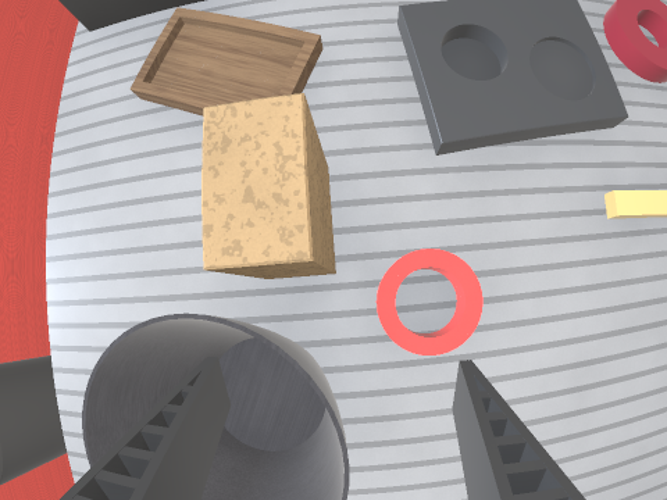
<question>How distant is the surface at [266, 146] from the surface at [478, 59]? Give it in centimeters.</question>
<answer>15.0</answer>
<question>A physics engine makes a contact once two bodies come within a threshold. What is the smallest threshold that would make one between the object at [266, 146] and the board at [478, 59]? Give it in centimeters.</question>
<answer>5.6</answer>
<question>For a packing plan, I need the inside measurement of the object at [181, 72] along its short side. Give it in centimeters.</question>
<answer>4.7</answer>
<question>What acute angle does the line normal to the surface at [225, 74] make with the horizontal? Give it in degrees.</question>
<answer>90</answer>
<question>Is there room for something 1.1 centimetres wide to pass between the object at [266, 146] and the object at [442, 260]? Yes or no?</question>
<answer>yes</answer>
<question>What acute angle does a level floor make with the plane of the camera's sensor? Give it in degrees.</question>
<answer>8</answer>
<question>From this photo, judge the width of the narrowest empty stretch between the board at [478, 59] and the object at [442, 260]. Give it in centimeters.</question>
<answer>5.1</answer>
